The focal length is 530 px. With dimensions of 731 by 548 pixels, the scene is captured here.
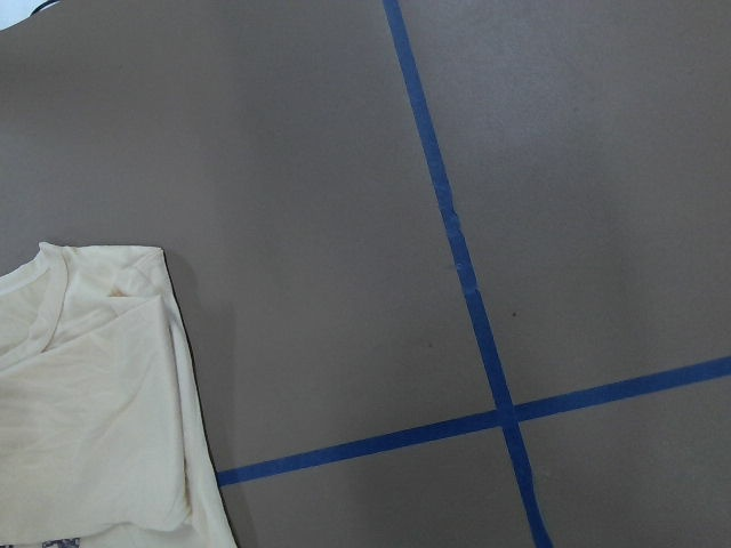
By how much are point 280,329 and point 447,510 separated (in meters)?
0.156

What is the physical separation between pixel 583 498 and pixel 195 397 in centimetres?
25.2

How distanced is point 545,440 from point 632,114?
20.0 centimetres

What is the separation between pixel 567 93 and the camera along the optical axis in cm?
32.4

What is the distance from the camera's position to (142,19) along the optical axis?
1.356 feet

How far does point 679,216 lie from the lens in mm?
302

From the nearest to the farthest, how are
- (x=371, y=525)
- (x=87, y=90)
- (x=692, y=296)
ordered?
(x=692, y=296) < (x=371, y=525) < (x=87, y=90)

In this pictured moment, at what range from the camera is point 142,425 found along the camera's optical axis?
369 millimetres

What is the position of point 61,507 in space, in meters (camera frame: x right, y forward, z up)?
(-0.226, 0.388, -0.174)

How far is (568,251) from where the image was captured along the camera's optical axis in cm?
31.6

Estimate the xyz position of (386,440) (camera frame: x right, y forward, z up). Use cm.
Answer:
(1.2, 33.5, -10.6)

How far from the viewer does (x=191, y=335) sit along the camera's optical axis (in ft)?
1.238

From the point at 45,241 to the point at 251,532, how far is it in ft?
0.906

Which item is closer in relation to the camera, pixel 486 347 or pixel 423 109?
pixel 486 347

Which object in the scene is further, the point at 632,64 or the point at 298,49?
the point at 298,49

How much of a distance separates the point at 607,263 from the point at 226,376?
257 mm

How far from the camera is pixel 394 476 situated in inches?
13.05

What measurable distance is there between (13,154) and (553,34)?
42.7cm

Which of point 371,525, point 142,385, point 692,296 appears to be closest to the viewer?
point 692,296

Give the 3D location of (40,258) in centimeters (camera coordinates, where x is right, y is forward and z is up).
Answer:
(-25.9, 41.9, 1.1)

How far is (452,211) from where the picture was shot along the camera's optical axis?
0.336 metres

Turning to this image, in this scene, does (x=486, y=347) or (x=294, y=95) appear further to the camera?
(x=294, y=95)

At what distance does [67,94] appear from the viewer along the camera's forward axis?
16.80 inches
